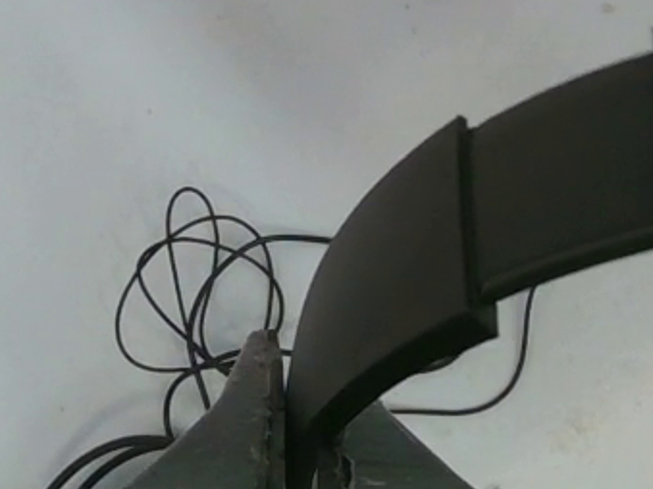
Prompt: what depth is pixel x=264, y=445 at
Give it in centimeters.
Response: The camera is 9 centimeters from pixel x=264, y=445.

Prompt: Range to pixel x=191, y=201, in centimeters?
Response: I'd say 52 centimeters.

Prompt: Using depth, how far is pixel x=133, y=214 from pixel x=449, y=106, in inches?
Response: roughly 8 inches

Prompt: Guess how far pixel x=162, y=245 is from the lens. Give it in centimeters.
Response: About 52 centimeters.

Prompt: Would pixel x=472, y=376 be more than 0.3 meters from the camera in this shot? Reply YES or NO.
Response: YES

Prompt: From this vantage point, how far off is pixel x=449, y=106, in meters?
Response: Roughly 0.46 meters.

